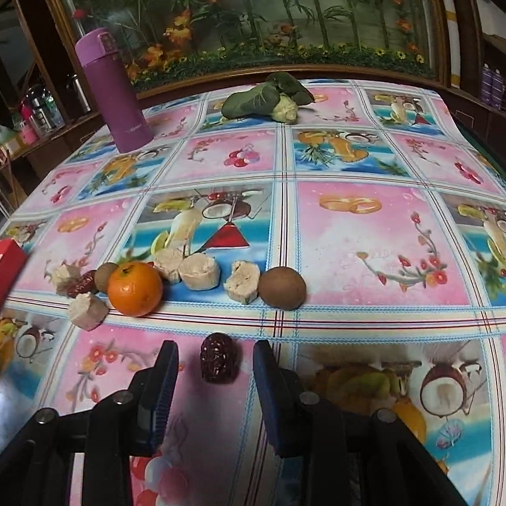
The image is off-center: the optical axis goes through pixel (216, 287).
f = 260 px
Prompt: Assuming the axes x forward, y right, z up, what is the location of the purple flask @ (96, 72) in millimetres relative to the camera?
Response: (268, -173, 310)

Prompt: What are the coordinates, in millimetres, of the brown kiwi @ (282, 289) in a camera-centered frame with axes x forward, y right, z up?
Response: (135, 36, -3)

